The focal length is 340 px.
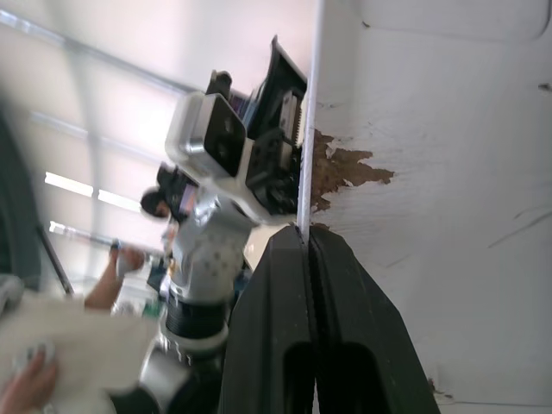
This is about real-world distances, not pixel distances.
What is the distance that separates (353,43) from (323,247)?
9.1 centimetres

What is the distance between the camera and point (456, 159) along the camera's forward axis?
4.88 inches

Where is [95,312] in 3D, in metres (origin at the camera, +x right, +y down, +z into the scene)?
(-0.550, 0.331, 1.054)

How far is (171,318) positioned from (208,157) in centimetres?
19.0

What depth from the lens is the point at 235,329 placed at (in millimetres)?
63

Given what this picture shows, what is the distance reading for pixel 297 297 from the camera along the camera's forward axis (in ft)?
0.216

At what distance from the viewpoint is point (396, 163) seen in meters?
0.122

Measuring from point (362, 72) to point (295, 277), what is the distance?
9.3cm

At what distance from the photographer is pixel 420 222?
0.380ft

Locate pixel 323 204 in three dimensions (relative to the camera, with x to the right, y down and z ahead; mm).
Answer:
(17, -1, 111)

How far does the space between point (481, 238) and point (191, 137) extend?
0.451ft

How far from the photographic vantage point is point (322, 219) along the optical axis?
110 millimetres

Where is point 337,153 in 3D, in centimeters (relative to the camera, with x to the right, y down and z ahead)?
(2.3, -1.8, 11.9)

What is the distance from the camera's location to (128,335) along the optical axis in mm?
1009

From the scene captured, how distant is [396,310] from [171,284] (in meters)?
0.264

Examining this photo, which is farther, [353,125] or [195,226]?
[195,226]

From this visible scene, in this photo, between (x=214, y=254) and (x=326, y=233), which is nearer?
(x=326, y=233)

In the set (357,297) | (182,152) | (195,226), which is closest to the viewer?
(357,297)

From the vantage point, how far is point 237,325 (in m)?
0.063

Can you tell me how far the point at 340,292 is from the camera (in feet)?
0.219

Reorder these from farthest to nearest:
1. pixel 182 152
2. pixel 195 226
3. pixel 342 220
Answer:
pixel 195 226 → pixel 182 152 → pixel 342 220

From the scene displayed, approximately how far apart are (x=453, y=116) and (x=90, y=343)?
42.90 inches

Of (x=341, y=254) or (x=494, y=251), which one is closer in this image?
(x=341, y=254)
